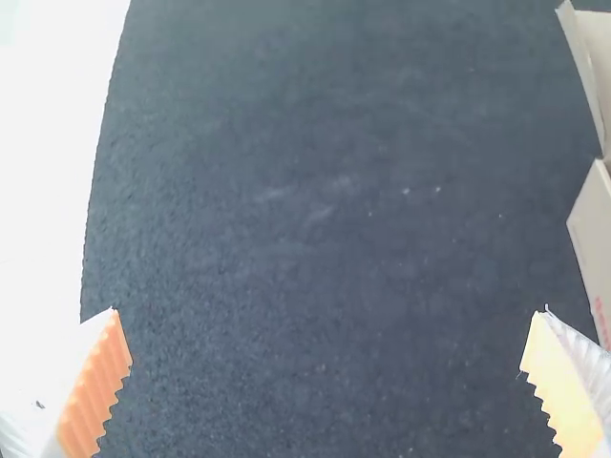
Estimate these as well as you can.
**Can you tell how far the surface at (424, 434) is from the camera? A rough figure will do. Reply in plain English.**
It's 13 inches away.

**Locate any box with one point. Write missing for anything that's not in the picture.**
(590, 190)

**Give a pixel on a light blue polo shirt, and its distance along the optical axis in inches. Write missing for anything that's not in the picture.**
missing

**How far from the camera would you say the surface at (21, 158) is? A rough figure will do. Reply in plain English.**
Somewhere near 20 inches.

